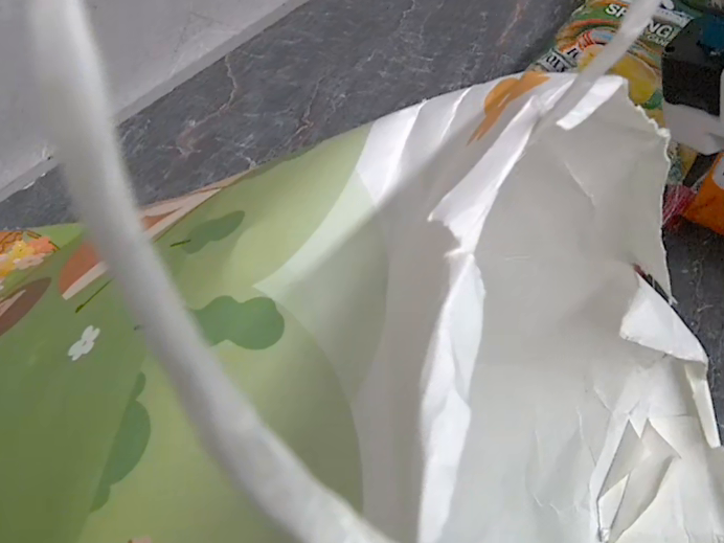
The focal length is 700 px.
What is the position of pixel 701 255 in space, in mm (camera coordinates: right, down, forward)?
(186, -9, 369)

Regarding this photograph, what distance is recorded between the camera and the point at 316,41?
0.54m

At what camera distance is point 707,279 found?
0.36m

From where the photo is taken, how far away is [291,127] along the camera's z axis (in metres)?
0.48

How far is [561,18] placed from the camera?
0.52 metres

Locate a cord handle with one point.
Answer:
[59, 4]

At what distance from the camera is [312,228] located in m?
0.17

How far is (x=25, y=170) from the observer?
493 mm

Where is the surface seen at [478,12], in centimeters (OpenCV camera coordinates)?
(9.4, -19.2, 53.6)

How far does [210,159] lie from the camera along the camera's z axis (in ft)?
1.54

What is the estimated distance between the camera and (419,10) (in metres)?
0.55
